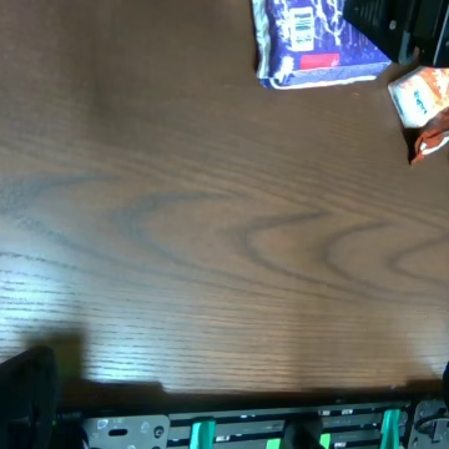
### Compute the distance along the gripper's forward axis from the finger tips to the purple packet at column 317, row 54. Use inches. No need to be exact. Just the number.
12

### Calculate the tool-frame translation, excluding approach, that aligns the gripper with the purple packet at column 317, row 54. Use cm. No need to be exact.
right by 6; up by 5

